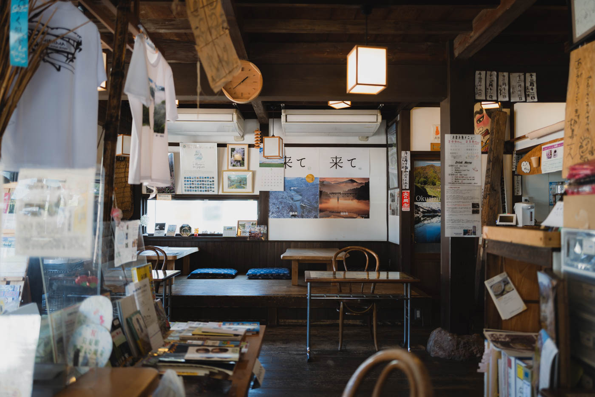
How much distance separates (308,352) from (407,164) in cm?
307

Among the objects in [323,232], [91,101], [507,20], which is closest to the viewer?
[91,101]

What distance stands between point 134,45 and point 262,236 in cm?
458

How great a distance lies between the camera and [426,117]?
5.50m

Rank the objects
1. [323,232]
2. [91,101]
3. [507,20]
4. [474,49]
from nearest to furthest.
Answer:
[91,101], [507,20], [474,49], [323,232]

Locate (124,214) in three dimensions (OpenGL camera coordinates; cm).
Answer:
(-270, -26, -580)

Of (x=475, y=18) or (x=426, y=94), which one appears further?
(x=426, y=94)

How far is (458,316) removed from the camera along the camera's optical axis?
3492mm

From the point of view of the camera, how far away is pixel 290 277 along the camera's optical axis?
218 inches

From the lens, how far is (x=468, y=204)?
3.54 meters

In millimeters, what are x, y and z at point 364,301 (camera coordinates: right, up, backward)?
(668, -1018, -3682)

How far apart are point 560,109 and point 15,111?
219 inches

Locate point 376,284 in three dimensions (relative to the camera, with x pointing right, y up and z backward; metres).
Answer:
(1.06, -1.15, -4.98)

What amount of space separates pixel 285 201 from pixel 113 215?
4544mm

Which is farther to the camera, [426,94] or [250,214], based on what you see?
[250,214]

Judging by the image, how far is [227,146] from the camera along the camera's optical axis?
20.1 feet

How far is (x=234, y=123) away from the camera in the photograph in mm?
5473

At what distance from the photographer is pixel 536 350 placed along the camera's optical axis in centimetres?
128

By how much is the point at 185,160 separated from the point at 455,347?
4693 millimetres

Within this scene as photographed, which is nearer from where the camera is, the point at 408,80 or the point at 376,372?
the point at 376,372

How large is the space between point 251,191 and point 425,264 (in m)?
2.91

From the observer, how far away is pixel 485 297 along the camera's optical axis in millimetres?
1858

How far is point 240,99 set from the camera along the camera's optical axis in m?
3.26
